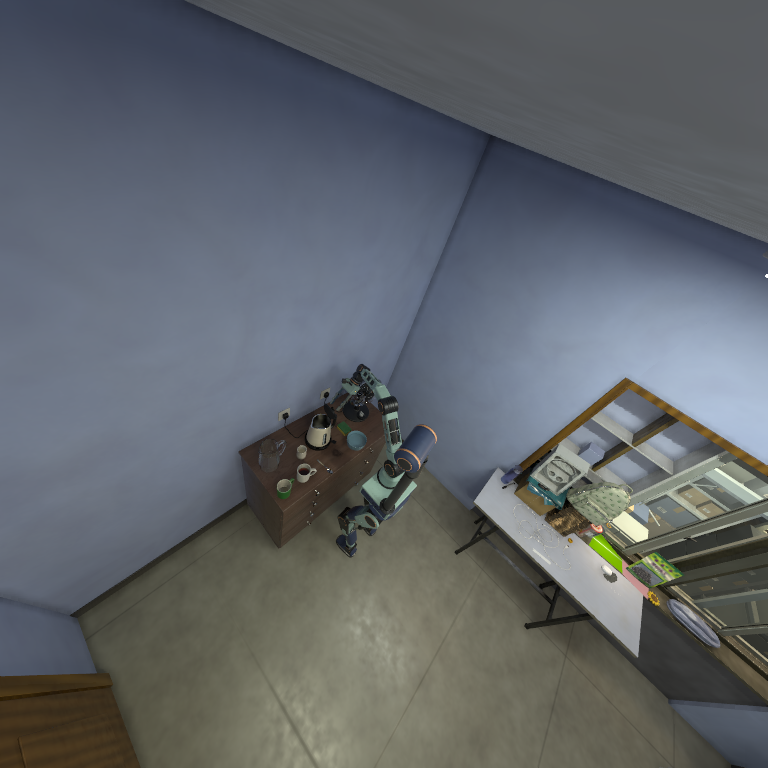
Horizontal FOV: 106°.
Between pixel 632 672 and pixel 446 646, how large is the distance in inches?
62.96

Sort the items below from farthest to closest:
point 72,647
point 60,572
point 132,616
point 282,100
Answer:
1. point 132,616
2. point 72,647
3. point 60,572
4. point 282,100

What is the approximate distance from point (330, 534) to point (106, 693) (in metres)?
1.376

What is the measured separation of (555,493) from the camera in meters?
2.030

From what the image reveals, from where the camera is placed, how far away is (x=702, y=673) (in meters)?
1.965

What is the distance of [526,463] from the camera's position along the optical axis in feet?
7.213

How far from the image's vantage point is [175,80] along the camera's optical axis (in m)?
0.648

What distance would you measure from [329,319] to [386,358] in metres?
0.978

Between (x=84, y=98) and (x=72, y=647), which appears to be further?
(x=72, y=647)

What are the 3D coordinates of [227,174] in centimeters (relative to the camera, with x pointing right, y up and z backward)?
(-45.6, 61.0, -83.0)

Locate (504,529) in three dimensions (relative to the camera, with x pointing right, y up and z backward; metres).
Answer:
(0.850, -1.027, -2.010)

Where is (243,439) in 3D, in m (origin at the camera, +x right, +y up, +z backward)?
(-0.858, -0.339, -1.740)

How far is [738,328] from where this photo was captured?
124.8 centimetres

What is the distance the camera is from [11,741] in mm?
871

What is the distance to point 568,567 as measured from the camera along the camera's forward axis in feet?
6.390

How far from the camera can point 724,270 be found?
1.213 metres

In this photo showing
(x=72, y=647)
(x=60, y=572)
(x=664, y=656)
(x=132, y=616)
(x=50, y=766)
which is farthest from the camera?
(x=664, y=656)

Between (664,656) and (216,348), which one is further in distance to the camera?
(664,656)

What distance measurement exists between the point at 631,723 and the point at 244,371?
140.87 inches

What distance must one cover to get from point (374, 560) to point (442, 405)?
140.2 centimetres

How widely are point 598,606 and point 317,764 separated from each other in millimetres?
1876

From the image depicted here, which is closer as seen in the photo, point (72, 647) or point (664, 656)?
point (72, 647)

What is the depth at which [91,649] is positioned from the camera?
1.615 m
